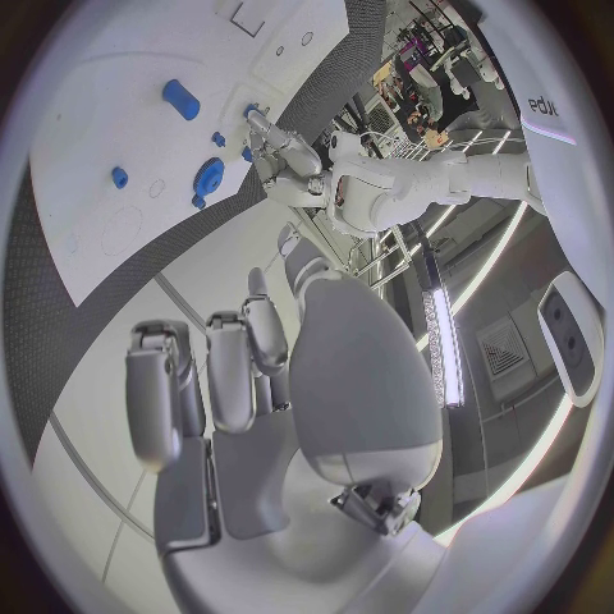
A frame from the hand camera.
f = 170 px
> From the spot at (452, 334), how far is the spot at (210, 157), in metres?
0.793
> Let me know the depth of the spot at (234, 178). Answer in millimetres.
340
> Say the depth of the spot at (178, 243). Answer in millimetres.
319
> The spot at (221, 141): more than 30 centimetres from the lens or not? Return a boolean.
false
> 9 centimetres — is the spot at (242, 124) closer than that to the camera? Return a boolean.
false
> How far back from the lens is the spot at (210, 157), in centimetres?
21.7
